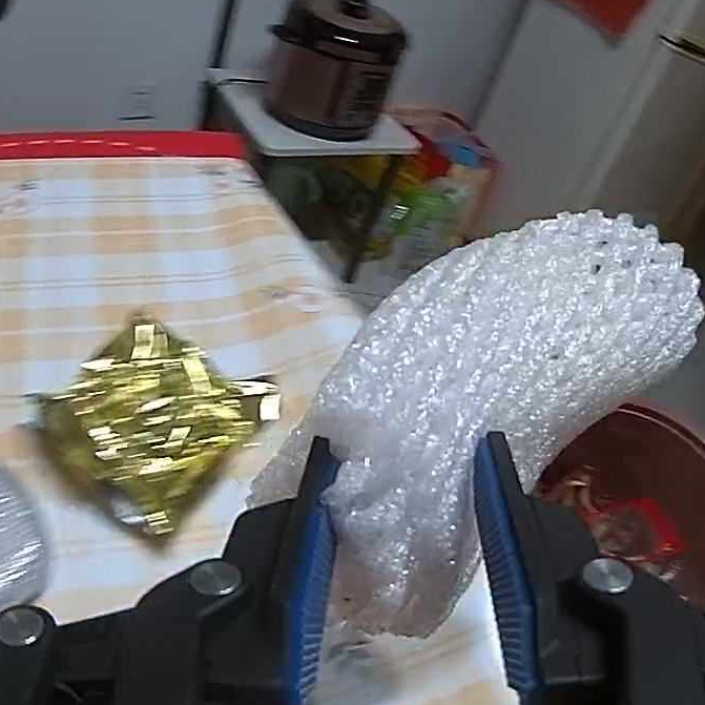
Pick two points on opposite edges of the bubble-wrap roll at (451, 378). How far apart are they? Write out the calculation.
Physical size ~ 5.1 cm
Opposite edges: (376, 309), (545, 464)
Size in pixels = sqrt((545 - 376)**2 + (464 - 309)**2) = 229 px
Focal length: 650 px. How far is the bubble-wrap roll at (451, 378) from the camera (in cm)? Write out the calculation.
Depth = focal length * physical size / size in pixels = 650 * 5.1 / 229 = 14.5 cm
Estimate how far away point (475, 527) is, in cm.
12.2
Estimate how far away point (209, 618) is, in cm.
6.9
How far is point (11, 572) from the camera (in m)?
0.257
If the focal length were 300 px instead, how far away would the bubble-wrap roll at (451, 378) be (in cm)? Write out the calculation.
Depth = focal length * physical size / size in pixels = 300 * 5.1 / 229 = 6.7 cm
